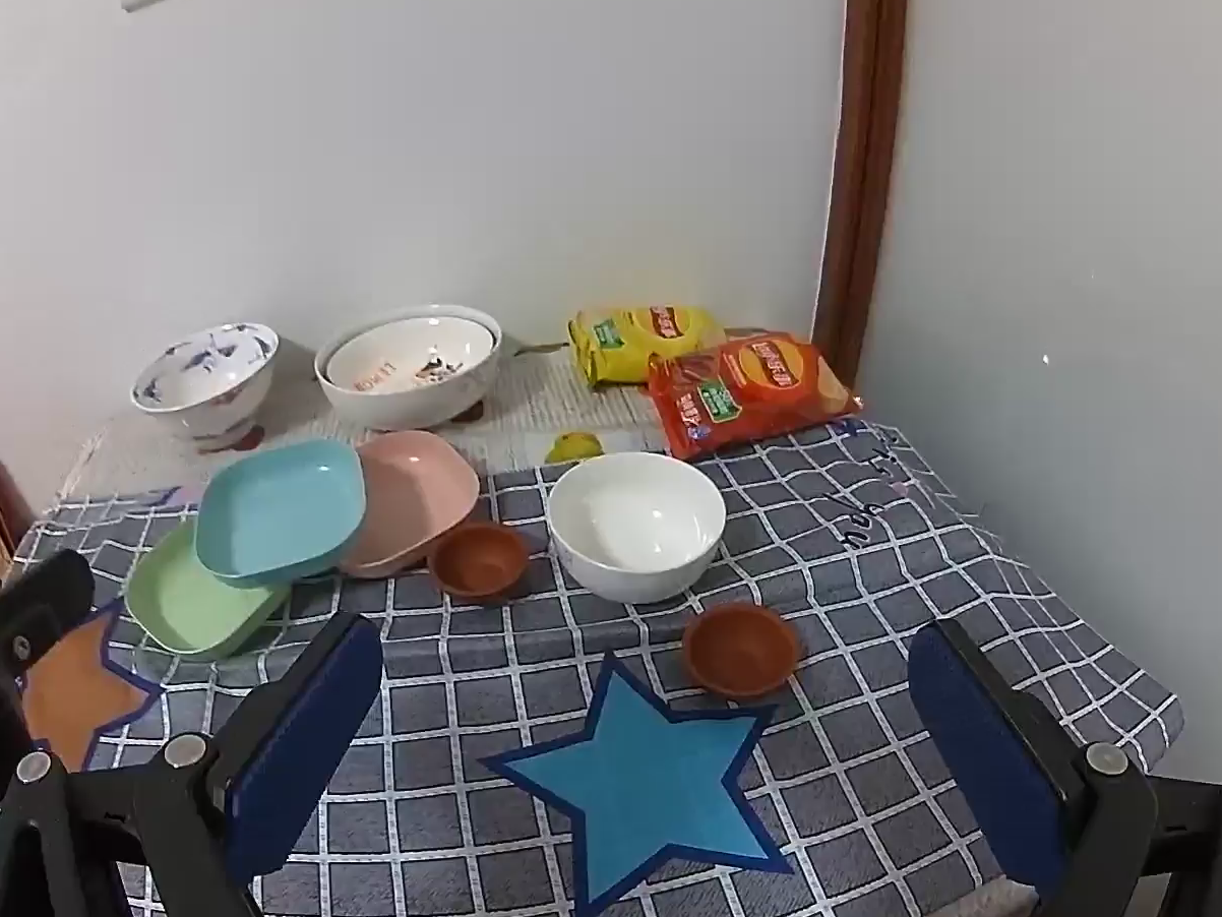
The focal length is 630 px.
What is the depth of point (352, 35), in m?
0.491
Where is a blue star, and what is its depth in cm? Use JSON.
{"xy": [646, 783], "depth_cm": 31.8}
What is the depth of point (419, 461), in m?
0.525
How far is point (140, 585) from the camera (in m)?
0.373
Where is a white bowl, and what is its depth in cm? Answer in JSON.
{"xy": [634, 522], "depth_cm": 47.0}
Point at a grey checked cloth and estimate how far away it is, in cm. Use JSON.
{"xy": [420, 903], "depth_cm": 24.7}
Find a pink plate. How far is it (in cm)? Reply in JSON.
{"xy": [420, 485], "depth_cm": 51.1}
